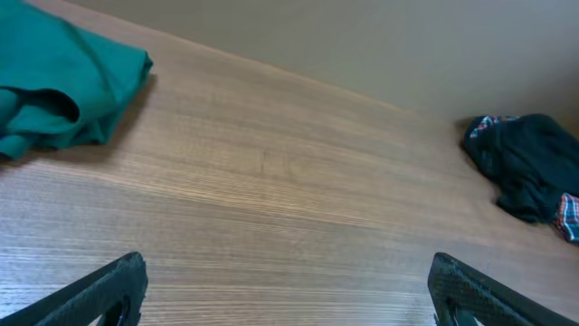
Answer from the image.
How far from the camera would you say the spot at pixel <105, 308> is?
roughly 75 mm
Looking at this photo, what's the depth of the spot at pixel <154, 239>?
roughly 248 mm
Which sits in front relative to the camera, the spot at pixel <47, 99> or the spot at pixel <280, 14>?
the spot at pixel <47, 99>
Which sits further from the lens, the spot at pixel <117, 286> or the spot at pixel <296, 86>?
the spot at pixel <296, 86>
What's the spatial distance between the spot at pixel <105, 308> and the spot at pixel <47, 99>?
roughly 271 mm
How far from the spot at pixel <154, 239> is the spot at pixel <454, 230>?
roughly 393 mm
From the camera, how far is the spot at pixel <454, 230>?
roughly 420 mm
